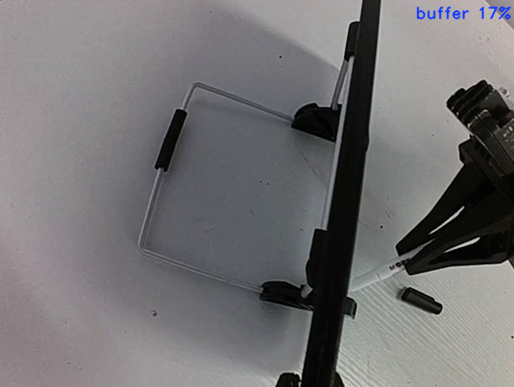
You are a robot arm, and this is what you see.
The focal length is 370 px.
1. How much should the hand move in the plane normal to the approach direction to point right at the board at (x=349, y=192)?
0.7 cm right and 5.5 cm up in the end effector's frame.
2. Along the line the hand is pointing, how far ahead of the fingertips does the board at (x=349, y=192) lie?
Still 0.6 cm.
